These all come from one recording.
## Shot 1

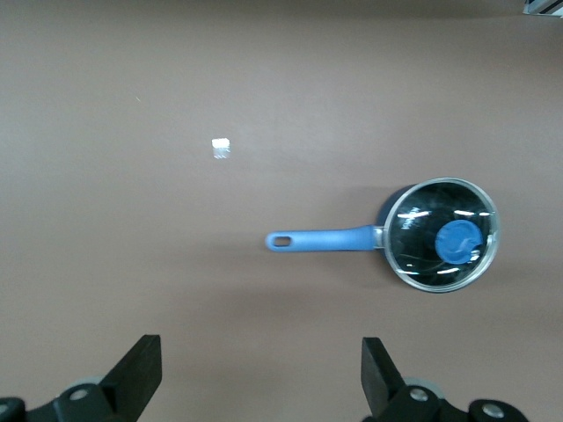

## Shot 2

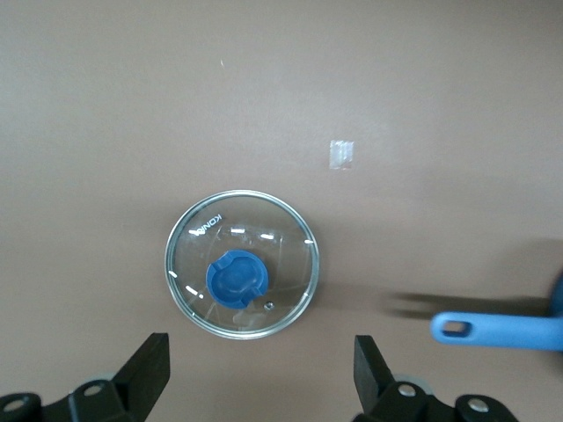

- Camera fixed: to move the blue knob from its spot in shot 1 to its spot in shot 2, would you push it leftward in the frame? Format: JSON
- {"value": "yes"}
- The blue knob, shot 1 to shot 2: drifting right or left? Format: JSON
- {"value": "left"}
